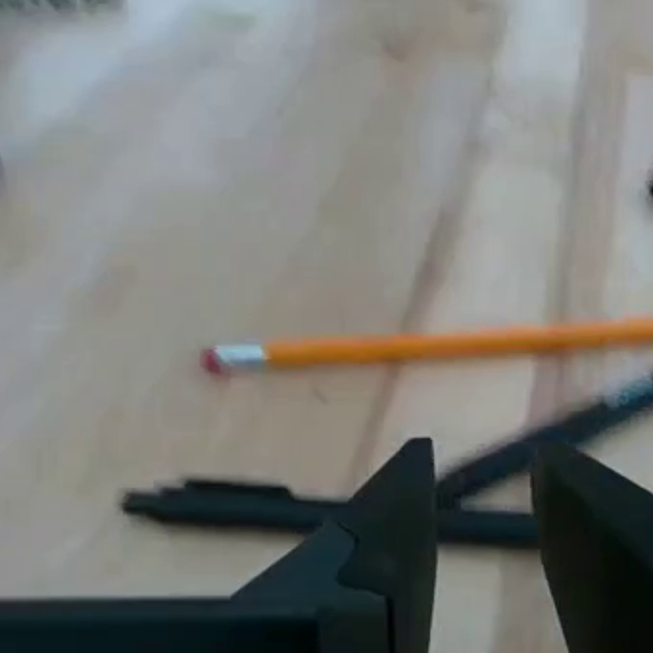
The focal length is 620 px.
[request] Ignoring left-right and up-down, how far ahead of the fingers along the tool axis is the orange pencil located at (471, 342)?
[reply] 9.9 cm
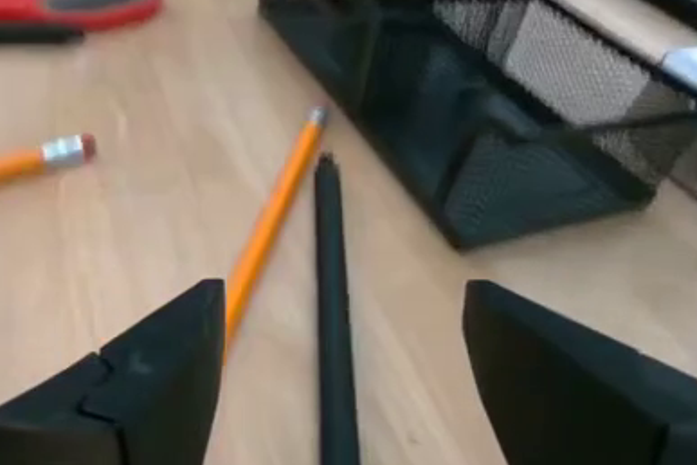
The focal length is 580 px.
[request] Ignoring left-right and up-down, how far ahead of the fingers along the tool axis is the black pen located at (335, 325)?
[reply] 5.5 cm
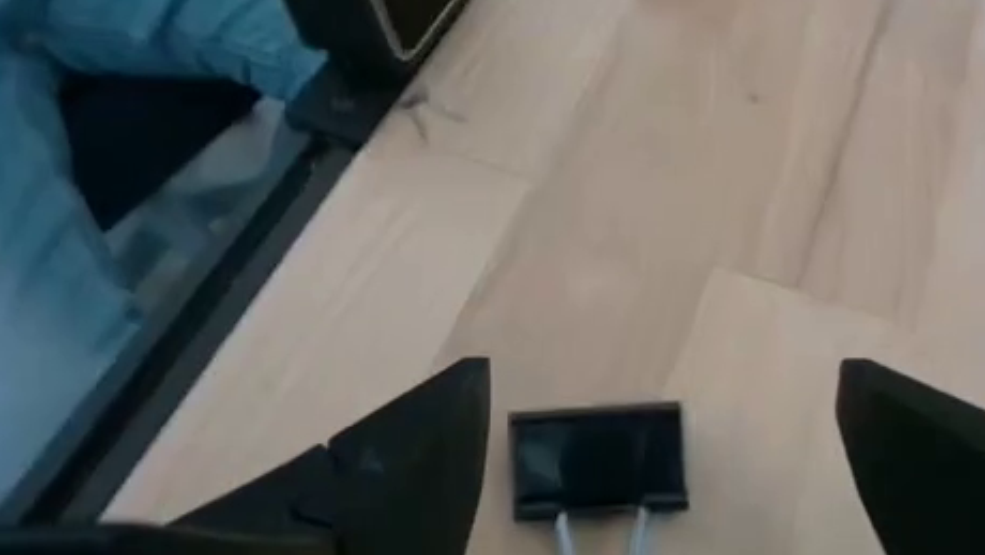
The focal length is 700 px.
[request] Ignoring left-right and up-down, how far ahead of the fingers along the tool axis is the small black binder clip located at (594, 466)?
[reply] 1.9 cm
